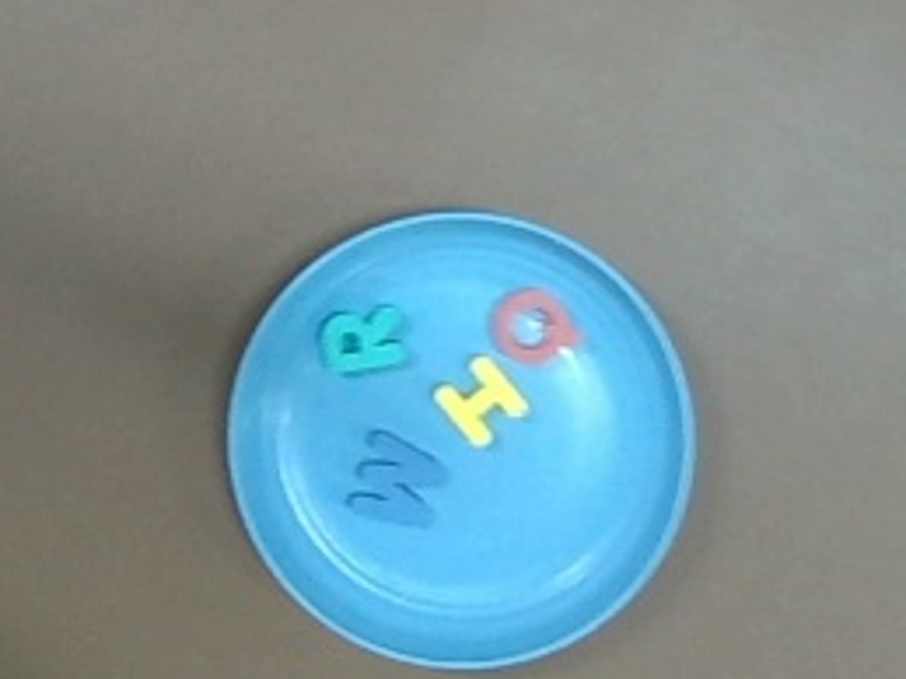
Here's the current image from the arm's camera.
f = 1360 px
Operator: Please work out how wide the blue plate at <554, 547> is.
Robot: 198 mm.
